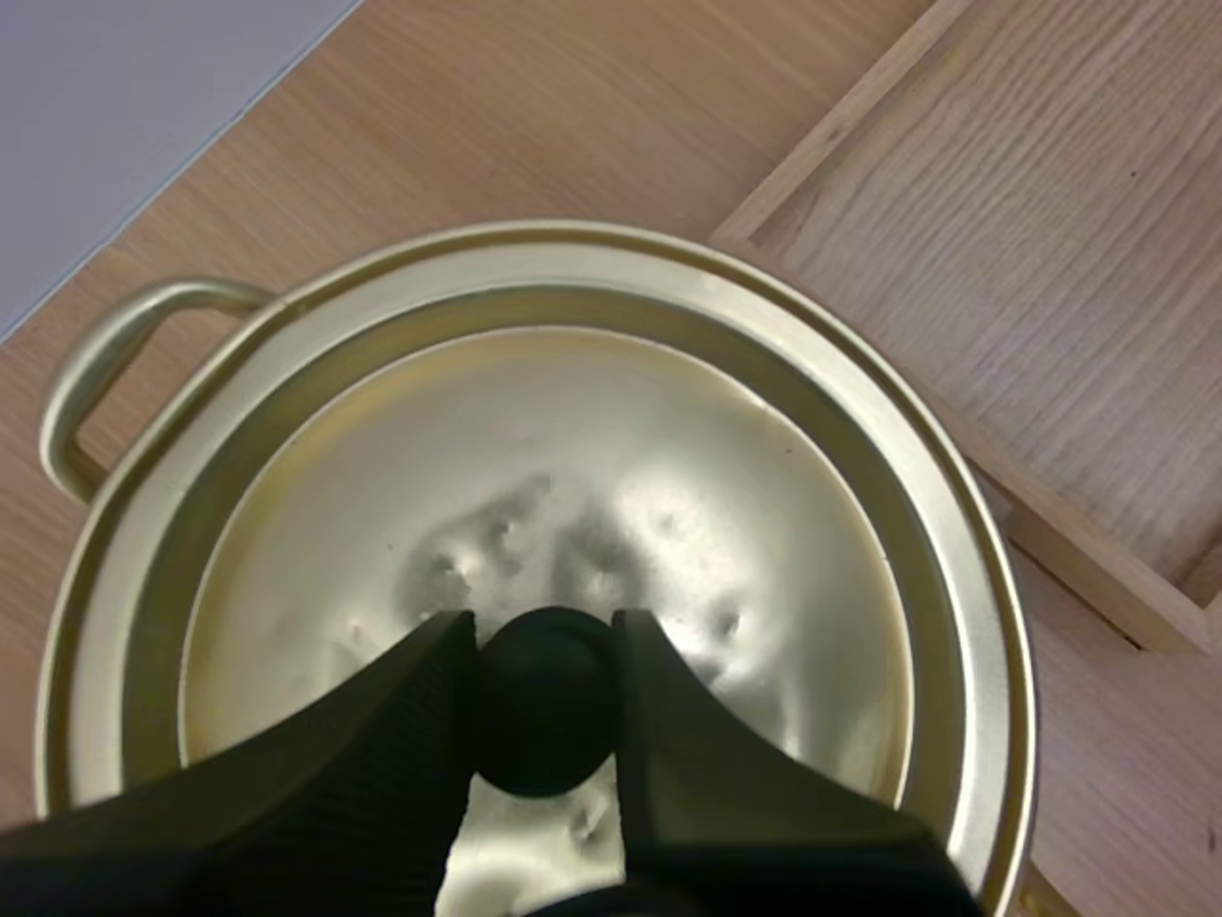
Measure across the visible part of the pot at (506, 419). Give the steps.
True size ≈ 16.8 cm
Edges: (68, 492), (1014, 590)
Size in the image = √((1014 - 68)² + (590 - 492)²) = 951 px
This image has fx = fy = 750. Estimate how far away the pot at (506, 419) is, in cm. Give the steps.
Distance from the camera = focal length · true size / size in the image = 750 · 16.8 / 951 = 13.2 cm
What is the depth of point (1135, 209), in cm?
21.0
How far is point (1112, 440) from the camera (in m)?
0.199
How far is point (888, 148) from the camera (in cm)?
21.5
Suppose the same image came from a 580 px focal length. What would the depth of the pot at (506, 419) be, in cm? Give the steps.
Distance from the camera = focal length · true size / size in the image = 580 · 16.8 / 951 = 10.2 cm
